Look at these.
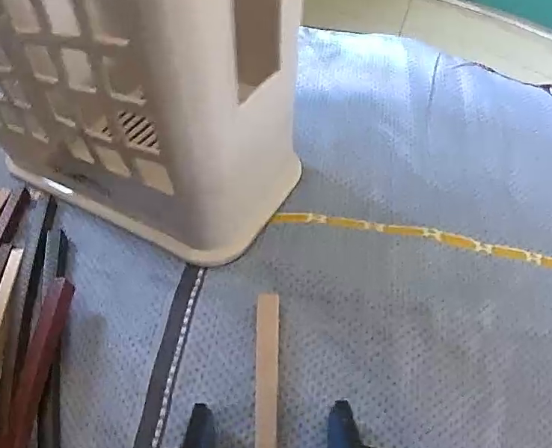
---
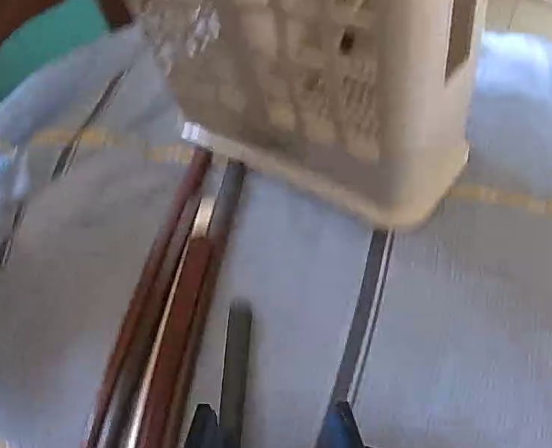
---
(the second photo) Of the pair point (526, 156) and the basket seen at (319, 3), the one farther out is point (526, 156).
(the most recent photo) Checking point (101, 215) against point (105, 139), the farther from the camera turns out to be point (105, 139).
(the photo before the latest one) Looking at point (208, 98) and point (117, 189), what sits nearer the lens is point (208, 98).
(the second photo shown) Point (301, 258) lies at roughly 169 mm from the camera.
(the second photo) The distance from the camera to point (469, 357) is 134 mm.
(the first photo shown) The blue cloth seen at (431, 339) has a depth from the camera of 134 mm.
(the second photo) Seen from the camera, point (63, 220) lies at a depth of 198 mm.
